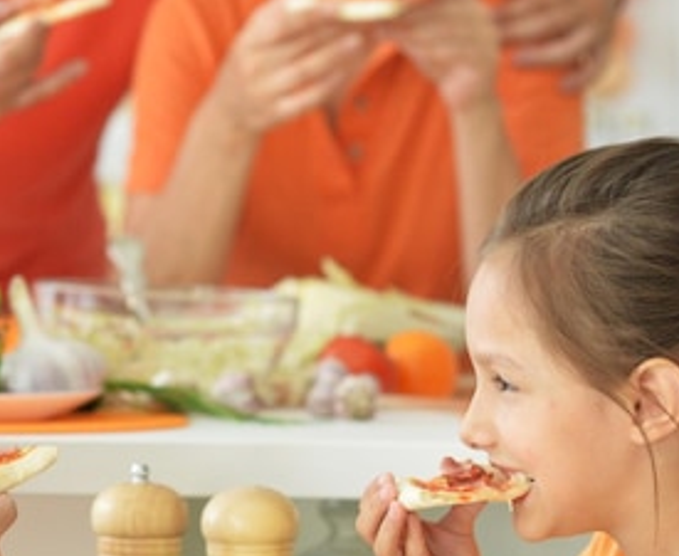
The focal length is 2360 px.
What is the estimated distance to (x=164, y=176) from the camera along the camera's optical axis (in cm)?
296

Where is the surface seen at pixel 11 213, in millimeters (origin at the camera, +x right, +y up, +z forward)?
(-447, 88, 3201)

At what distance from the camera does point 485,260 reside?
1480mm

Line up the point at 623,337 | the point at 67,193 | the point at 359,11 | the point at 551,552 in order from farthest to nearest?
the point at 67,193 → the point at 359,11 → the point at 551,552 → the point at 623,337

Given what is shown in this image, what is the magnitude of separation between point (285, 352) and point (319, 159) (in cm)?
83

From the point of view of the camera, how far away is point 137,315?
85.4 inches

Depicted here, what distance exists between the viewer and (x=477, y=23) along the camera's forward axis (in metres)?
2.81

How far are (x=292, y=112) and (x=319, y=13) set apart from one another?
0.41 ft

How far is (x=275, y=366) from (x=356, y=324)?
0.18 metres

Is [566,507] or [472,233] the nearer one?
[566,507]

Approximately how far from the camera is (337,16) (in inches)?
109

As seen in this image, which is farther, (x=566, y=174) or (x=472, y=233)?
(x=472, y=233)

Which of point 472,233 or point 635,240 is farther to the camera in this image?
point 472,233

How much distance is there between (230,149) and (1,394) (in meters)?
0.96

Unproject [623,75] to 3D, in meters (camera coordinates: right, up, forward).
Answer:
(0.53, 0.38, 4.46)

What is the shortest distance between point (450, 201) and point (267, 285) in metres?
0.25

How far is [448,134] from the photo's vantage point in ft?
9.90

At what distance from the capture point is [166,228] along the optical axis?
288 centimetres

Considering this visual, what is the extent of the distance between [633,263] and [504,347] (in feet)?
0.30

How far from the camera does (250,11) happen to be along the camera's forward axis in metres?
3.07

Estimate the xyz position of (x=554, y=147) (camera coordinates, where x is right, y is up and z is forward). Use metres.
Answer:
(0.27, 0.17, 3.03)

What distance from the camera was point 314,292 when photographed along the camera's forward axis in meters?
2.34

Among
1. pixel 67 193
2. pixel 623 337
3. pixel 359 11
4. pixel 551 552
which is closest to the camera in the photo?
pixel 623 337
